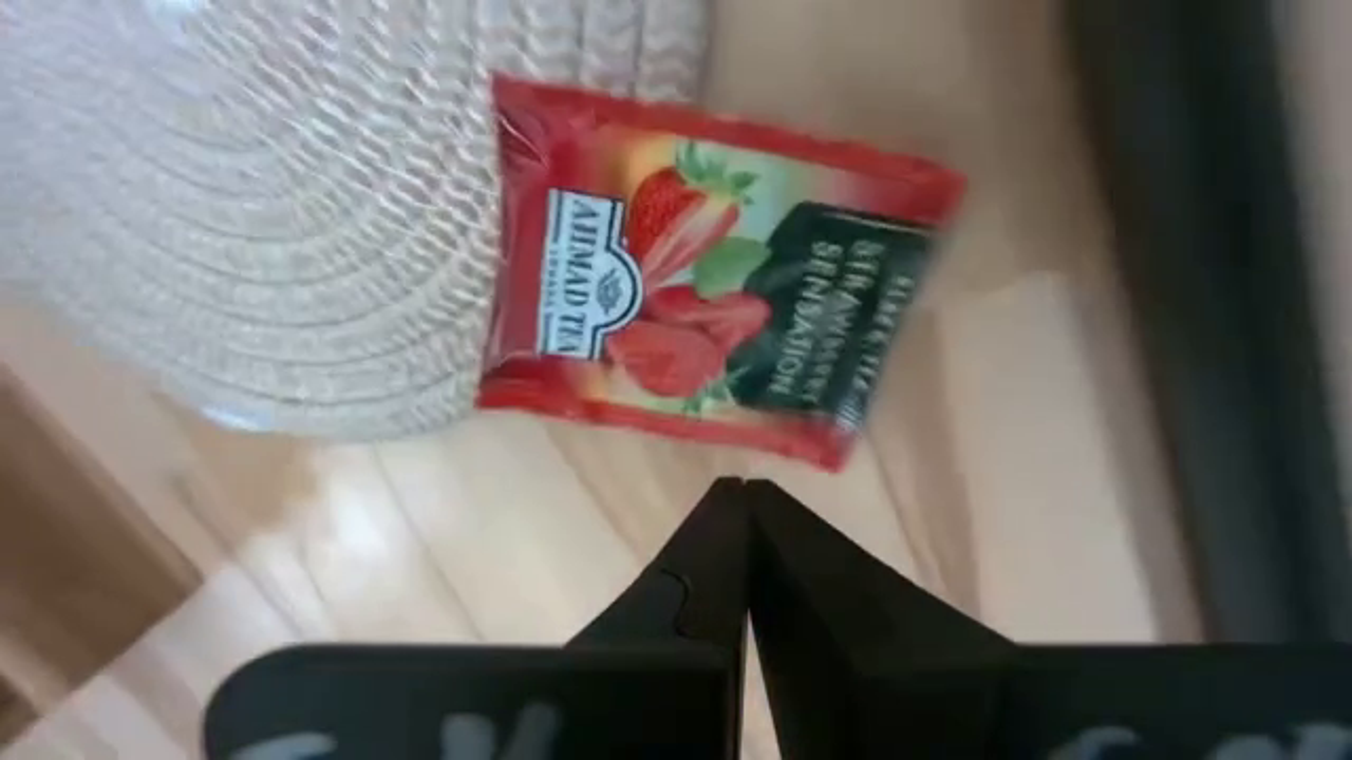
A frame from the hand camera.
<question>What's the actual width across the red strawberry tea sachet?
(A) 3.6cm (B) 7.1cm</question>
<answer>B</answer>
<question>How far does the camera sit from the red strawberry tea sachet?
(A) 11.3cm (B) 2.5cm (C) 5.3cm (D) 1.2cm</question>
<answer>A</answer>
